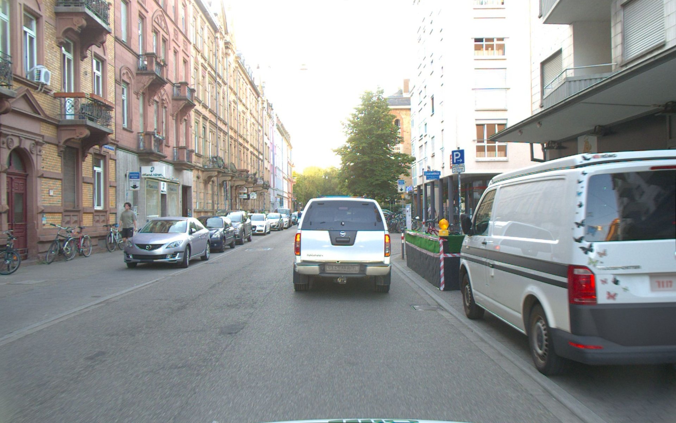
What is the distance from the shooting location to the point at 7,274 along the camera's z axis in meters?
14.7

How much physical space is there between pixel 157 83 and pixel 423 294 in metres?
21.8

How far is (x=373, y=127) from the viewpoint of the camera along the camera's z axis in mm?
53649

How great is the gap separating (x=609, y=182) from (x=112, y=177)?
2219 cm

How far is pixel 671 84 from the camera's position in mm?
10593

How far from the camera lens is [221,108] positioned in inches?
1888

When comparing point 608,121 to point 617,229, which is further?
point 608,121

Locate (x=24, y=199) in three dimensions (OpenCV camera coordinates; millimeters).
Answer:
(-9835, -243, 17534)

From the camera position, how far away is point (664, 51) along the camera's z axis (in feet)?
29.3

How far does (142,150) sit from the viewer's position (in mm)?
28061

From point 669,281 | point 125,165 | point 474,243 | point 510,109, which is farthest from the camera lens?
point 510,109

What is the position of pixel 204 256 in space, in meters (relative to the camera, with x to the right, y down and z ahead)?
(-4.73, 1.55, 19.36)

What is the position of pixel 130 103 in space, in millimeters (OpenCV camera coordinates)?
(-9810, -4601, 26143)

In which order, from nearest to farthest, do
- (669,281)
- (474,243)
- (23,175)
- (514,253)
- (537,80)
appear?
(669,281) → (514,253) → (474,243) → (23,175) → (537,80)

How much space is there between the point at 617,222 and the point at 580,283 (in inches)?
22.6

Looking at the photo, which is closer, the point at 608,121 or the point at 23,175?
the point at 608,121

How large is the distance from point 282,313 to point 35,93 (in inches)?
525

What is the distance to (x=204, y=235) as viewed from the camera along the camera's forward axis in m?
18.8

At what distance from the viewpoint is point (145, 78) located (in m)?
26.8

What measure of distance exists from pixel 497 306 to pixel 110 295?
7566 mm

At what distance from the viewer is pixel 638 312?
4632 mm

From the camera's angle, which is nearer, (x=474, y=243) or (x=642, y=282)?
(x=642, y=282)

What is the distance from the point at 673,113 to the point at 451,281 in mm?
5823
